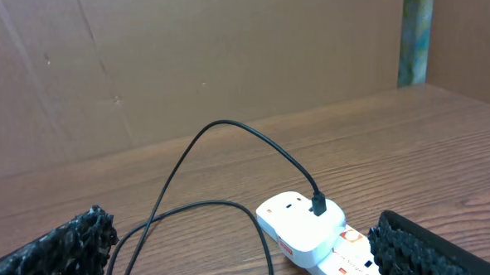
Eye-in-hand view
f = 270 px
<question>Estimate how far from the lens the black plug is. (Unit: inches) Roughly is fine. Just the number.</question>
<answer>10</answer>
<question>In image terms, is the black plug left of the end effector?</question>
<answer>nope</answer>
